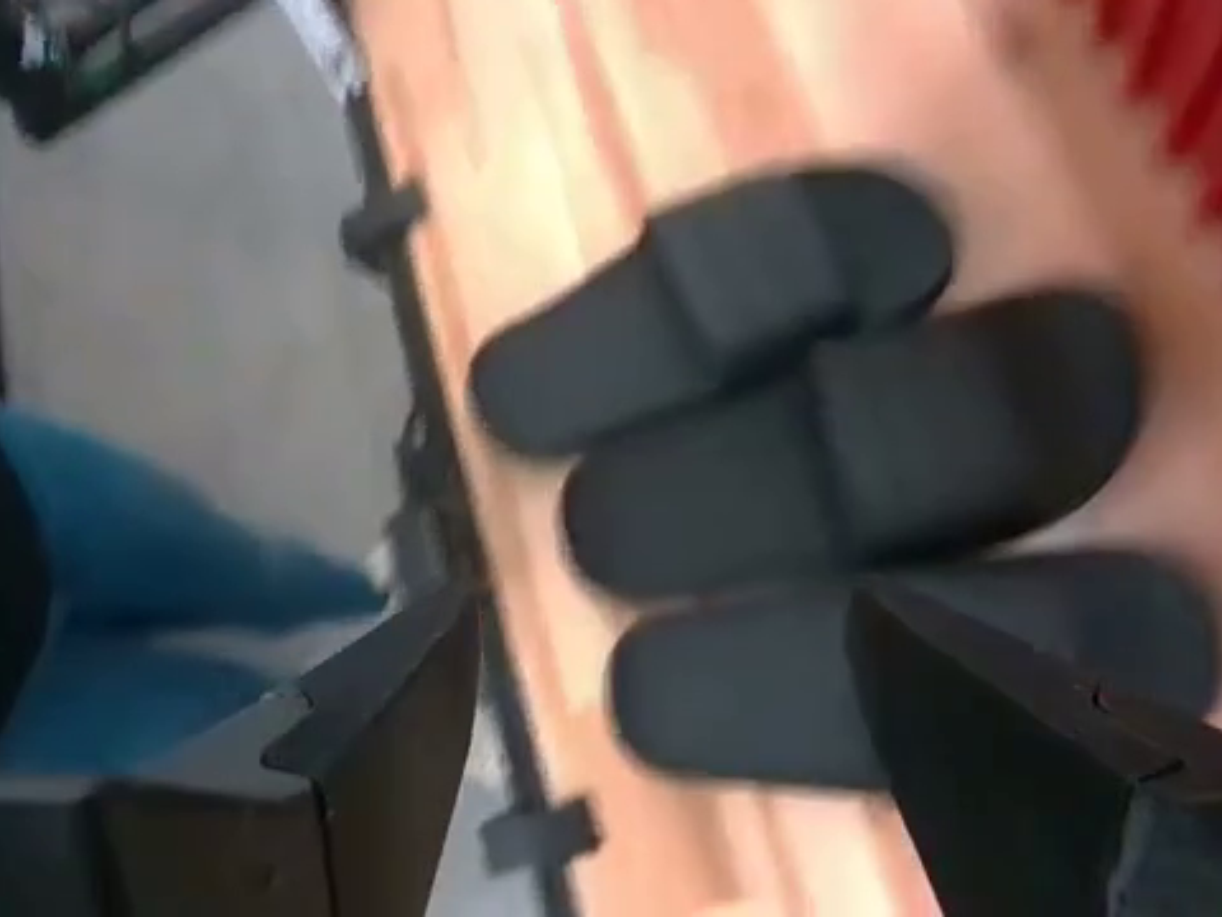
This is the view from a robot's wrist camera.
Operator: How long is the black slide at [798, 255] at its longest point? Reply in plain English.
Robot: It's about 9.1 inches long.
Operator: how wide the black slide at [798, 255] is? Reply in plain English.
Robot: About 3.3 inches across.
